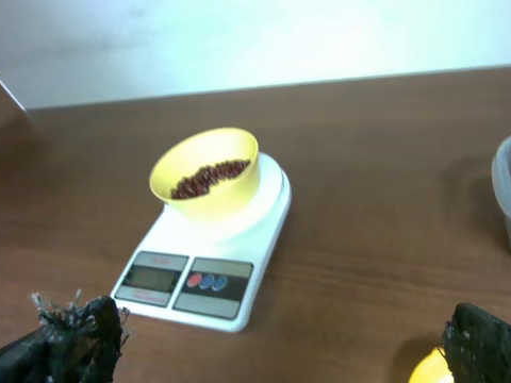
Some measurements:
Input: Exercise: find the lateral displacement from the fingertips to the pale yellow bowl at pixel (225, 144). (in meters) Round it.
Output: left by 0.08 metres
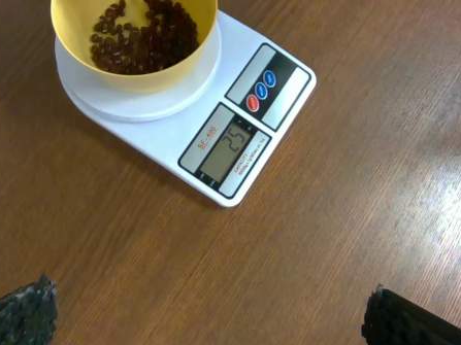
Input: Exercise: find the lateral displacement from the fingertips to the pale yellow bowl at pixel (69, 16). (in meters) Round it.
Output: left by 0.11 metres
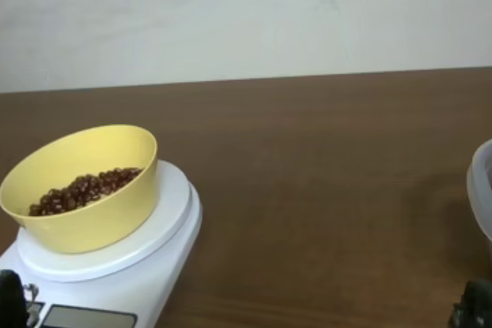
Input: Exercise: find the lateral displacement from the fingertips to the scale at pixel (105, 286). (in meters) Round it.
Output: left by 0.10 metres
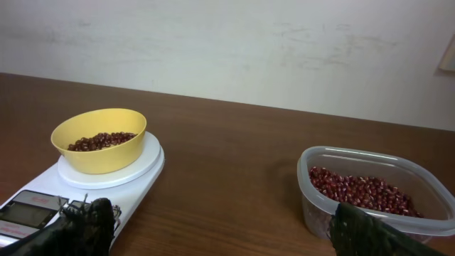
Input: Exercise: find the lateral displacement from the fingertips to the pale yellow bowl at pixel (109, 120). (in meters) Round it.
Output: left by 0.19 metres
